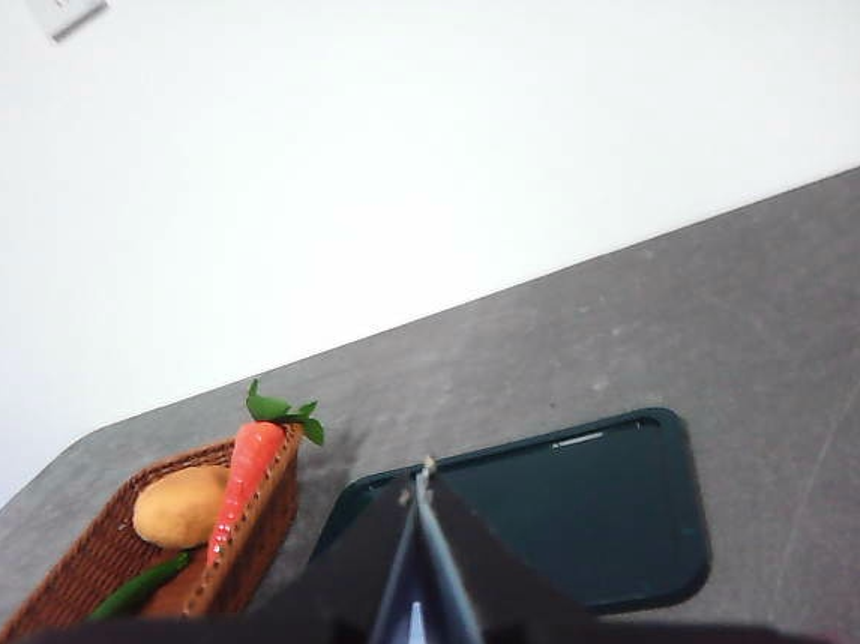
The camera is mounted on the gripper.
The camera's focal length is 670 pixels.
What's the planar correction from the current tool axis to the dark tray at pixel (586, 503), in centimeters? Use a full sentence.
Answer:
The in-plane displacement from the gripper axis to the dark tray at pixel (586, 503) amounts to 10.5 cm right and 16.5 cm down.
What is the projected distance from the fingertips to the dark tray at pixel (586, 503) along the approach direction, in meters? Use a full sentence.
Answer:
To be level with the dark tray at pixel (586, 503), the gripper must still advance 0.256 m.
